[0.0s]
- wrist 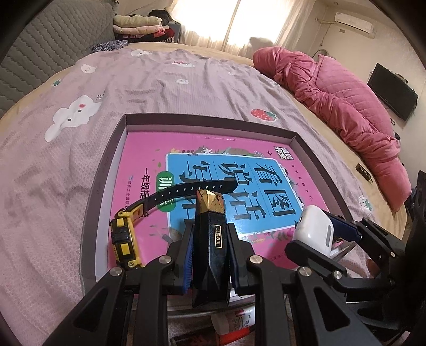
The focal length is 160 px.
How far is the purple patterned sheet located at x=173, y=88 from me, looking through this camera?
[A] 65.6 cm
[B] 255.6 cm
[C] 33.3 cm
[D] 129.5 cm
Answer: [C]
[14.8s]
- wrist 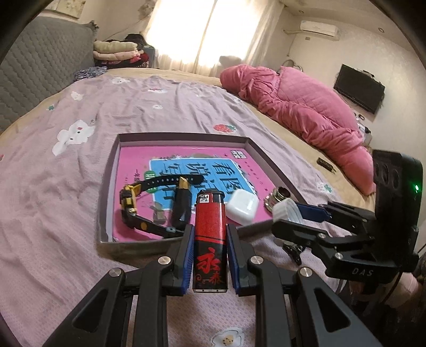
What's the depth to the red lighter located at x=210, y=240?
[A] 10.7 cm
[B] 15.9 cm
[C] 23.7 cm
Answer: [A]
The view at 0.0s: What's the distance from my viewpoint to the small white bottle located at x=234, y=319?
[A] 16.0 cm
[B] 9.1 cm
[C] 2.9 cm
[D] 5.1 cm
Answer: [B]
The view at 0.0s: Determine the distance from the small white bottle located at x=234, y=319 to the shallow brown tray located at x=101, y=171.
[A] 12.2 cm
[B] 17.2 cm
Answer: [B]
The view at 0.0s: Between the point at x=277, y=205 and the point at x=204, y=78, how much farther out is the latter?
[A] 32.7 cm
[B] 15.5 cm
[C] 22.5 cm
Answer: [C]
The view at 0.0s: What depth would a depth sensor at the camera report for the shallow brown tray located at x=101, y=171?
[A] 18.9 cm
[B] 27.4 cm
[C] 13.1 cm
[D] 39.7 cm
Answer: [C]
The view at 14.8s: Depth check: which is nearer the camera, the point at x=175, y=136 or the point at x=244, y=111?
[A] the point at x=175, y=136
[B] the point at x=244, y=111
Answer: [A]
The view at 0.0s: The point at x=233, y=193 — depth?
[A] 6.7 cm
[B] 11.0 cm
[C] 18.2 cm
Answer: [C]
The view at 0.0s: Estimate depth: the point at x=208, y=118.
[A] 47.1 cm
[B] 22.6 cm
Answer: [B]
